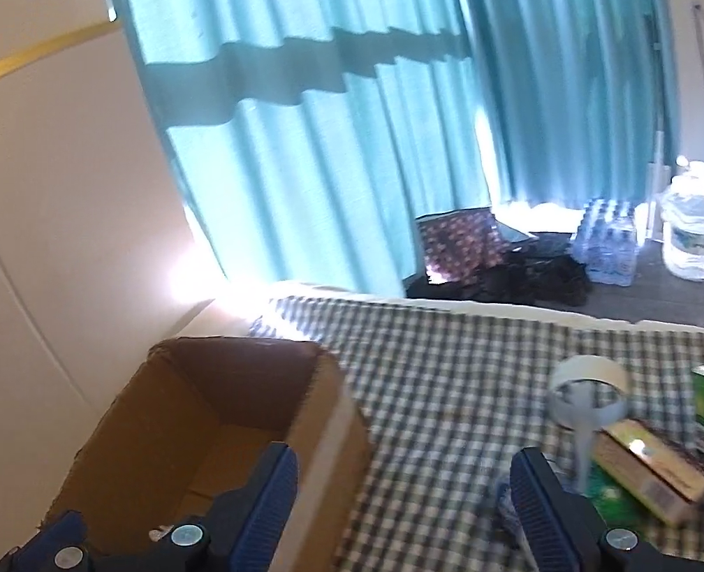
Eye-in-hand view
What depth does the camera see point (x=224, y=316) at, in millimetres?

Its depth is about 696 mm.

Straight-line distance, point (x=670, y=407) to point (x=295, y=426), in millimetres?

Estimated: 351 mm.

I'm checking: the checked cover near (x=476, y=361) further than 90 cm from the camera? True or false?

False.

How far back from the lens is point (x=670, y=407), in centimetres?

32.2 cm from the camera.

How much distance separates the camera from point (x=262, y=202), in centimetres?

99.4 cm or so.

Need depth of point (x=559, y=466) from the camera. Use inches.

The depth is 12.9 in.

